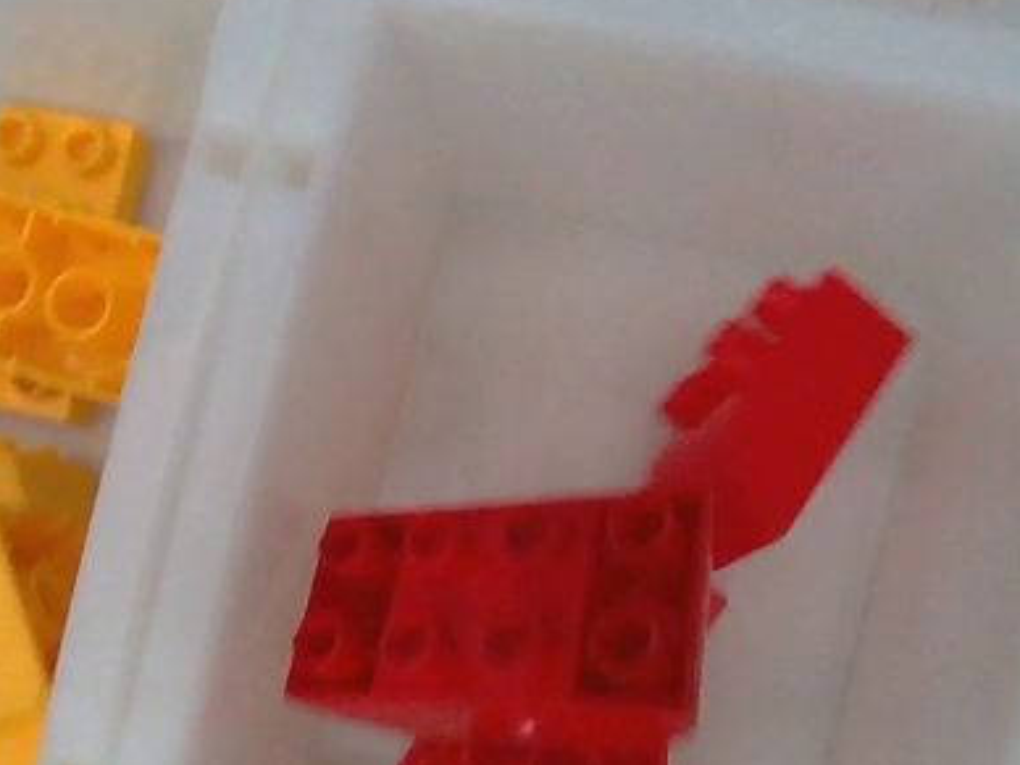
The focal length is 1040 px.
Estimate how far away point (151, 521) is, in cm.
13.8
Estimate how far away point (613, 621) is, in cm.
13.2
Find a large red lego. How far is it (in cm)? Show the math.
Position in the image: (524, 619)
Opposite edges: (498, 506), (498, 732)
Apparent size = 732 - 506 = 226 px
True size ~ 3.2 cm
Depth = focal length * true size / apparent size = 1040 * 3.2 / 226 = 14.7 cm
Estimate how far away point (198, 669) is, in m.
0.136
